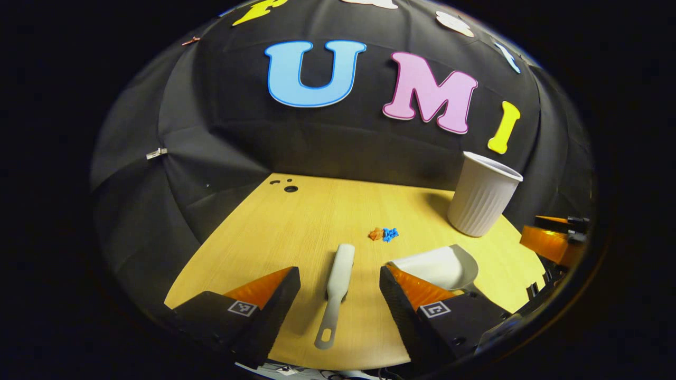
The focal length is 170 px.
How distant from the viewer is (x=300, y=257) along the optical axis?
0.346 meters

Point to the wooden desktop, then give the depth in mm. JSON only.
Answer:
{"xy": [317, 211], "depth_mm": 508}

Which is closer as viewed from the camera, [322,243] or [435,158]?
[322,243]

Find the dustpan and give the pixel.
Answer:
(435, 264)

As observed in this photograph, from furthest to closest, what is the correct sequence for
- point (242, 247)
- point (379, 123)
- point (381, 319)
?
1. point (379, 123)
2. point (242, 247)
3. point (381, 319)

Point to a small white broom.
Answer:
(338, 279)

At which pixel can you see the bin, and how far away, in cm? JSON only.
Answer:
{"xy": [481, 196], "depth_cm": 34.5}

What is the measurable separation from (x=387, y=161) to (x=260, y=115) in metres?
0.518

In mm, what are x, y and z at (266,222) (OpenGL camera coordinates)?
(-200, -95, -445)

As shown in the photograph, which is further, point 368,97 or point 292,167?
point 292,167

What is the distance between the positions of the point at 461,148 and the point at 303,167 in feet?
2.178

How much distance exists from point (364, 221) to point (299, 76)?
557mm

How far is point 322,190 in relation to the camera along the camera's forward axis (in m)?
0.629

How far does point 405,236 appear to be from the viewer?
423 millimetres

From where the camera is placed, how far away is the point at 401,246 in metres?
0.392

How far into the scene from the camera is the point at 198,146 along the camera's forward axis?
0.493 metres

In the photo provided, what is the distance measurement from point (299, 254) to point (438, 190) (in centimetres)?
67.4

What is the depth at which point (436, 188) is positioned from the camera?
0.676m

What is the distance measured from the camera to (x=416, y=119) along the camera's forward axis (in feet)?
1.608

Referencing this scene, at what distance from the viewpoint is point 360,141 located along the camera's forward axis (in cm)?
57.9

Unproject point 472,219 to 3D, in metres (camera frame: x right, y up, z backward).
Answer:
(0.414, -0.088, -0.388)
